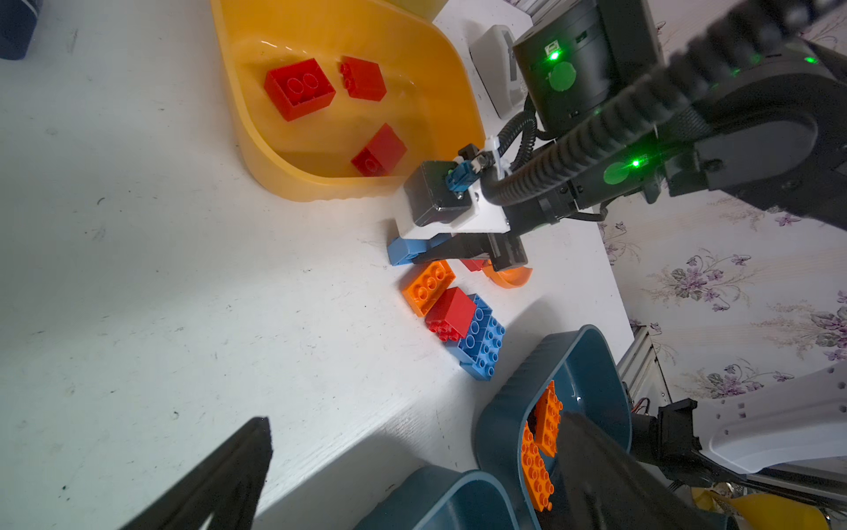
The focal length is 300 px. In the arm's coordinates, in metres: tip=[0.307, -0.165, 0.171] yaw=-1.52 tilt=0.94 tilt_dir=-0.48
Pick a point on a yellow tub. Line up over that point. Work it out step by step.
Yellow tub: at (298, 153)
Going straight down, the gripper lands at: (290, 394)
Offset right in the image: about -0.018 m, ignoring height (the point only appears right of the landing spot because of the viewpoint)
Offset up in the image: about 0.183 m
Image right, in the arm's axes = (cos(yaw), sin(yaw)) = (cos(-1.52), sin(-1.52)) = (0.051, -0.999)
Image up, in the arm's axes = (-sin(yaw), cos(yaw)) = (0.999, 0.051)
Move = offset right * image right + offset up * image up = -0.018 * (0.051, -0.999) + 0.183 * (0.999, 0.051) = (0.182, 0.027) m
Goal = tip + move = (0.307, -0.165) + (0.182, 0.027) = (0.489, -0.138) m
Distance to move = sqrt(0.182^2 + 0.027^2) = 0.184 m
Already lined up (within 0.02 m)? 0.184 >= 0.02, so no
